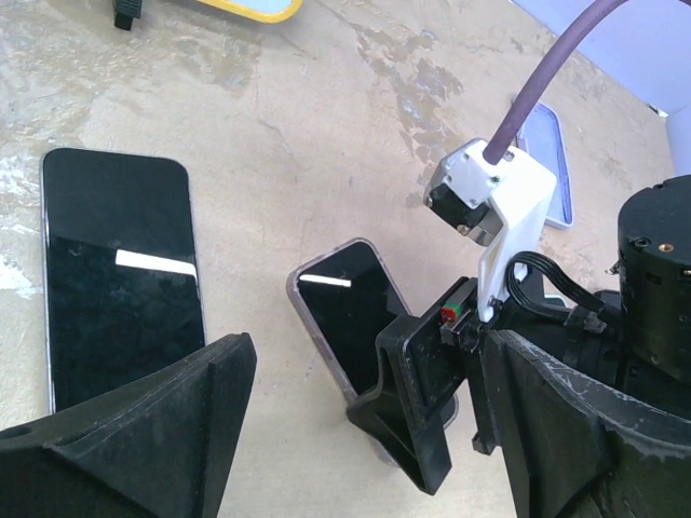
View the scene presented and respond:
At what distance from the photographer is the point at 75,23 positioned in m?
0.281

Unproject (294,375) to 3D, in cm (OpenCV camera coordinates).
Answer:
(-3.1, 7.2, 29.1)

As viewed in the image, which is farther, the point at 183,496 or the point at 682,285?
the point at 682,285

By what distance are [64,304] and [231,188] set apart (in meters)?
0.114

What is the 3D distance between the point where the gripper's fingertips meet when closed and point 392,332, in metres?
0.056

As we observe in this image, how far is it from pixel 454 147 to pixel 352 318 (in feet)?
0.677

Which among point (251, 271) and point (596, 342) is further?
point (251, 271)

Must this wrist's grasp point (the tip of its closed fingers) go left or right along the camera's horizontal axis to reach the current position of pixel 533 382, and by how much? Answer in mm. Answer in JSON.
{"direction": "right", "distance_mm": 35}

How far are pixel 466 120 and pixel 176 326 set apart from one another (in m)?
0.334

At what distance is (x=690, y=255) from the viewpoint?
0.127 metres

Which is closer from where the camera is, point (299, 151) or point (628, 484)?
point (628, 484)

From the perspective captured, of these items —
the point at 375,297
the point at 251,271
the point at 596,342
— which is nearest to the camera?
the point at 596,342

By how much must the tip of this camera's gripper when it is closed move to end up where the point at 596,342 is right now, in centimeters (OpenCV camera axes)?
(10.0, 1.0, 4.2)

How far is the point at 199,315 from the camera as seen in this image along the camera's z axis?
264mm

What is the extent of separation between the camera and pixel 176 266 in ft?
0.871

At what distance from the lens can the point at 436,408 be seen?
215mm

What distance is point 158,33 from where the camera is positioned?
12.00 inches

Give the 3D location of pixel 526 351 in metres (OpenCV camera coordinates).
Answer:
(0.047, 0.024, 0.116)

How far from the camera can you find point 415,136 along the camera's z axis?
0.404 meters

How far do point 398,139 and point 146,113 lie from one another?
19.4 centimetres

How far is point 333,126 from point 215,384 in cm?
27.4

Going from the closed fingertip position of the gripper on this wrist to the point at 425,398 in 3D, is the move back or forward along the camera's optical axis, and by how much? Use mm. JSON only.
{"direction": "forward", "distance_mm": 60}

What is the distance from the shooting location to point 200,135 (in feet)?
0.988

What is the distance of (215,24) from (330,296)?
0.665ft

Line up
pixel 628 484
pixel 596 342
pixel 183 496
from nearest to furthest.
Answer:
pixel 628 484, pixel 183 496, pixel 596 342

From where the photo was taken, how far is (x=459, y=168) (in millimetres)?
191

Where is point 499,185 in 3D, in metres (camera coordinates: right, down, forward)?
(0.064, -0.031, 0.188)
